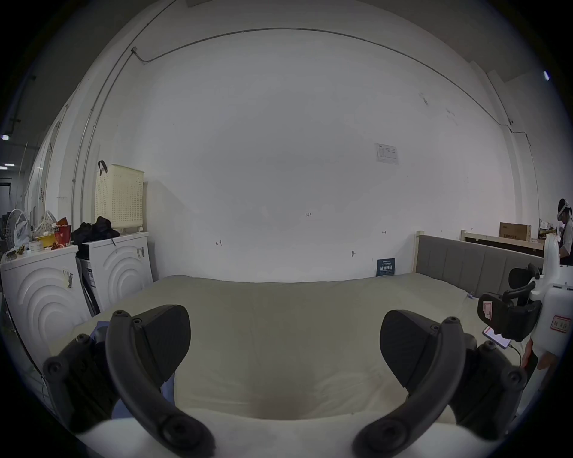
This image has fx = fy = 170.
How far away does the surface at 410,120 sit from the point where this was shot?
Roughly 43.7 inches
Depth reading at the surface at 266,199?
Roughly 45.5 inches
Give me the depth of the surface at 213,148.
Roughly 44.0 inches
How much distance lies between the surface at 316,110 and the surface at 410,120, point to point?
Roughly 37.4 inches
